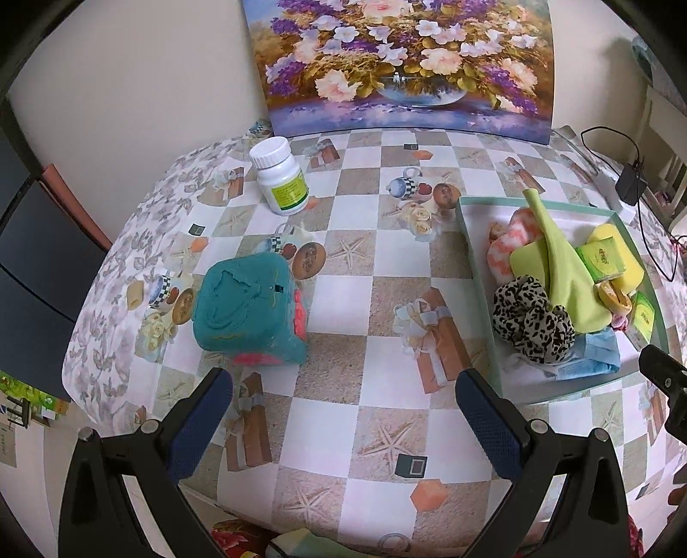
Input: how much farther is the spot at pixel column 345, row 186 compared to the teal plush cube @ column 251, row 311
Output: Around 180 mm.
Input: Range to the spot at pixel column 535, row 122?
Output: Around 333 mm.
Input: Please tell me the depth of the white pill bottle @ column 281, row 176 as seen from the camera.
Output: Around 292 mm.
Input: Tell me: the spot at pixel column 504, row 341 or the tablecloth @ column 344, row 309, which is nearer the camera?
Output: The spot at pixel column 504, row 341.
